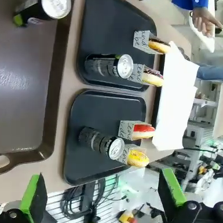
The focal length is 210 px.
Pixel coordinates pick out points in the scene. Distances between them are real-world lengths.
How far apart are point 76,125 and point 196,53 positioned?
3.188 metres

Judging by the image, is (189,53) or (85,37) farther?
(189,53)

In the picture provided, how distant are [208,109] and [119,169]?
2.930 meters

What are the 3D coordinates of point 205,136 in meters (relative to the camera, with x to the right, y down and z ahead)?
(1.209, 0.317, 2.514)

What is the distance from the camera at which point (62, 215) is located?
75.6 centimetres

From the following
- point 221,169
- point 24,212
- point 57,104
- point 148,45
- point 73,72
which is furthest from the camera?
point 221,169

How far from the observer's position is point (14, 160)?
0.389 m

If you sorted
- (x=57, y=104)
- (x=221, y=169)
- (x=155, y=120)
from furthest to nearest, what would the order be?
(x=221, y=169), (x=155, y=120), (x=57, y=104)

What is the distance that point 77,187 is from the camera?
2.491 feet

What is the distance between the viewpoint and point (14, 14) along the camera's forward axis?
1.094 ft

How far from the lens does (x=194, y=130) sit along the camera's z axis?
2509mm

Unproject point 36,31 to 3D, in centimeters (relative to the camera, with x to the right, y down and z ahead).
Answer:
(-15.1, -16.3, 38.9)

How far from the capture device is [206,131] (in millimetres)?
2530

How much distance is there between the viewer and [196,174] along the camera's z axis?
2.516 meters

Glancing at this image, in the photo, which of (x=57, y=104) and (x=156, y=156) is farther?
(x=156, y=156)

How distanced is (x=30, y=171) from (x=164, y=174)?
1.312 ft

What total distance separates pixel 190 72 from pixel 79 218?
82.4 cm

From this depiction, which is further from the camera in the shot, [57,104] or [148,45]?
[148,45]

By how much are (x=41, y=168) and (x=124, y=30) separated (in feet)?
1.466

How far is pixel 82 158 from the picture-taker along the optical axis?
1.852 feet

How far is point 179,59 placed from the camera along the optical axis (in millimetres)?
833

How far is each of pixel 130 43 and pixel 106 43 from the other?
0.362 ft

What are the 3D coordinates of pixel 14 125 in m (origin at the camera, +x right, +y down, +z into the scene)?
(-0.194, 0.028, 0.392)
